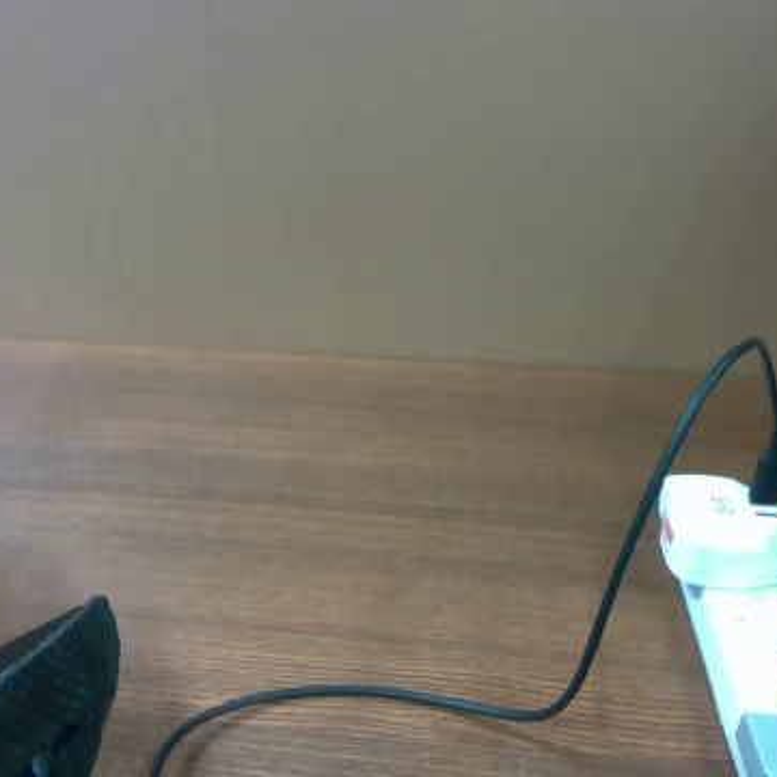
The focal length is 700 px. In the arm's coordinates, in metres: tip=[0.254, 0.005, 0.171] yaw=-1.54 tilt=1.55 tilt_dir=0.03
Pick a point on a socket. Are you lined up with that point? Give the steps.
Socket: pixel (737, 538)
Where the gripper would land, going straight down: below the picture
Gap right in the picture: about 0.137 m
Gap up in the picture: about 0.199 m
Picture right, in the arm's axes = (cos(yaw), sin(yaw)) = (cos(-1.54), sin(-1.54)) = (0.031, -1.000)
Picture up, in the arm's axes = (-sin(yaw), cos(yaw)) = (1.000, 0.031)
Move = gap right * picture right + gap up * picture up = 0.137 * (0.031, -1.000) + 0.199 * (1.000, 0.031) = (0.203, -0.131) m
New position = tip + move = (0.254, 0.005) + (0.203, -0.131) = (0.457, -0.126) m
Length of the move = sqrt(0.203^2 + (-0.131)^2) = 0.242 m
Lined up (within 0.02 m)? 0.242 >= 0.02, so no
